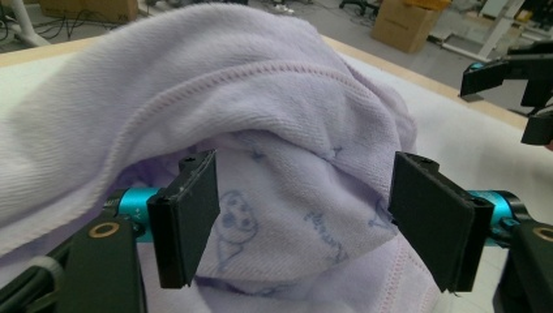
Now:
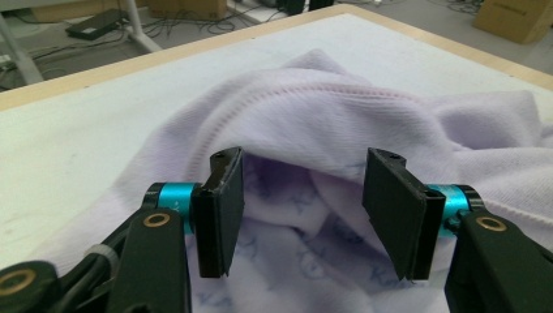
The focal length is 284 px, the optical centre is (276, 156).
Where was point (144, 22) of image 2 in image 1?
[35, 21]
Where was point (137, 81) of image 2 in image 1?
[25, 72]
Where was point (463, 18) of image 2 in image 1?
[363, 30]
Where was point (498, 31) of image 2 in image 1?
[390, 42]
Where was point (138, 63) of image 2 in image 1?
[26, 55]
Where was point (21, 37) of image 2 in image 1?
out of view
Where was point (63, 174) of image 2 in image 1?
out of view
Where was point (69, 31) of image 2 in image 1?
out of view
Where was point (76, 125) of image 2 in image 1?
out of view
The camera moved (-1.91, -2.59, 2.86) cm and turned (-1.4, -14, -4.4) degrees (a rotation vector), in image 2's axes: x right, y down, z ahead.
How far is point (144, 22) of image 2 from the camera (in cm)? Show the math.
In image 1: (35, 21)
Lens distortion: small
With the camera's turn undone = (35, 21) rotated by (1.4, 14, 4.4) degrees = (143, 20)
Disparity in y = 20 − 22 = -2 px, too small to triangulate
Depth by eye ≈ 197.9 cm
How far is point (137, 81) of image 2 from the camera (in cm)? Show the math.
In image 1: (25, 72)
Lens distortion: small
With the camera's turn undone = (25, 72) rotated by (1.4, 14, 4.4) degrees = (133, 64)
Disparity in y = 64 − 81 = -17 px
Pixels from centre = 64 − 156 = -92 px
Depth = (focal length × move down − pixels from centre × move ahead) ÷ disparity = (284 × (-2.59) − (-92) × 2.86) ÷ (-17) = (-735.56 − (-263.12)) ÷ (-17) = -472.44 ÷ (-17) = 27.8 cm
